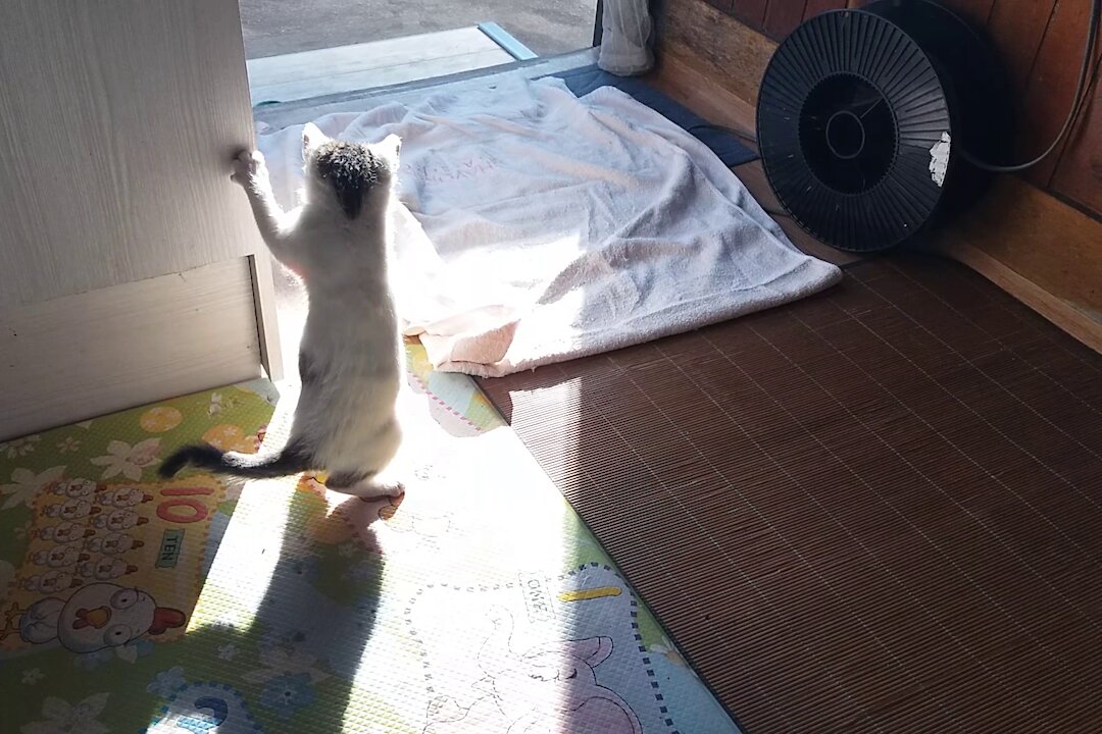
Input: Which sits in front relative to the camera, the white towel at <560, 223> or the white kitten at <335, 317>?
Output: white kitten
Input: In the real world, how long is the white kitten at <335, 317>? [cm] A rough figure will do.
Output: 34
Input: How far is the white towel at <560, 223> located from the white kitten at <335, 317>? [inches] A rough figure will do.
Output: 23
